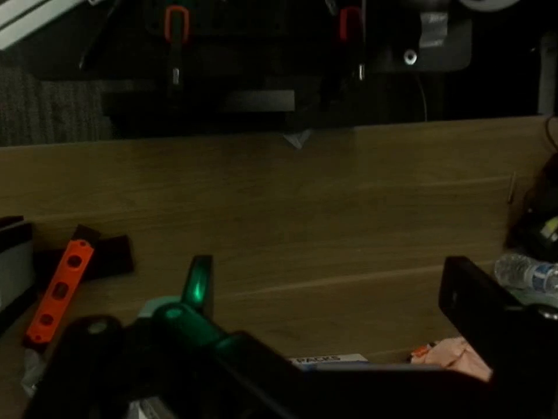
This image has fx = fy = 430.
<question>Can you tell how far the blue box at (331, 359) is from the camera?
A. 42.7 centimeters
B. 84.1 centimeters
C. 11.0 centimeters
D. 21.6 centimeters</question>
<answer>B. 84.1 centimeters</answer>
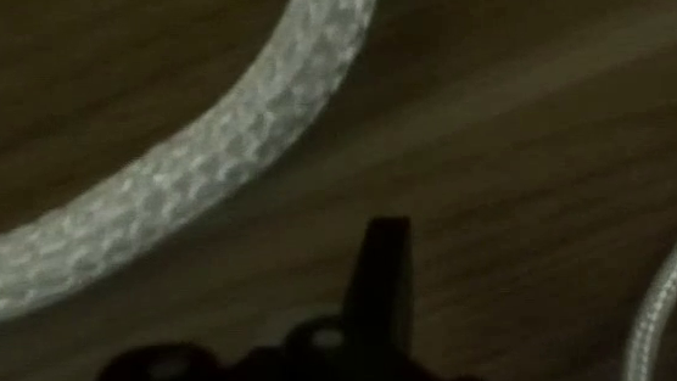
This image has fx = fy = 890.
<question>Can you tell how far the spot at (306, 201) is from the camera?
A. 27.7 centimeters
B. 18.3 centimeters
C. 42.1 centimeters</question>
<answer>B. 18.3 centimeters</answer>
